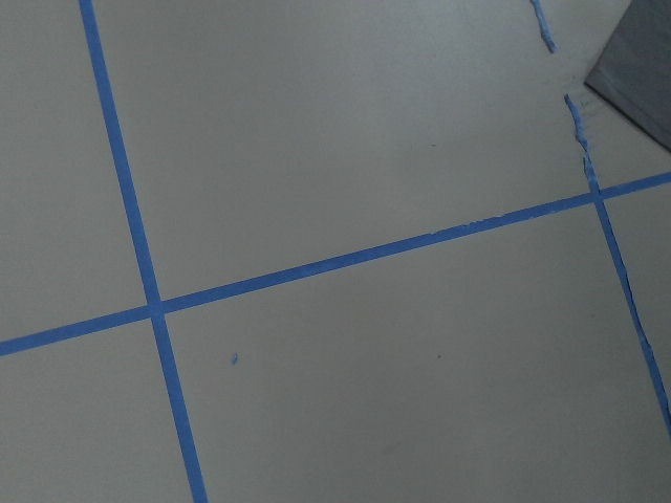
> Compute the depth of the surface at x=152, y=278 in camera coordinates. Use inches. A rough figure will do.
Roughly 15 inches from the viewpoint.
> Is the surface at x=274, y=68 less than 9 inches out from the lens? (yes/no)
No.
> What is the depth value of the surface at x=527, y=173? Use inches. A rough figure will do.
Depth: 18 inches.
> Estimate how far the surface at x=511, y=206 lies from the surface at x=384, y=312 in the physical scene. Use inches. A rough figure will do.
Just about 6 inches.
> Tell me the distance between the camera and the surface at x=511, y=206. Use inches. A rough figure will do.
Looks like 17 inches.
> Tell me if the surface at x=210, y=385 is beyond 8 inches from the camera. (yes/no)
Yes.
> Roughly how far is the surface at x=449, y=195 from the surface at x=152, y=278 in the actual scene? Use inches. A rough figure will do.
Best guess: 10 inches.
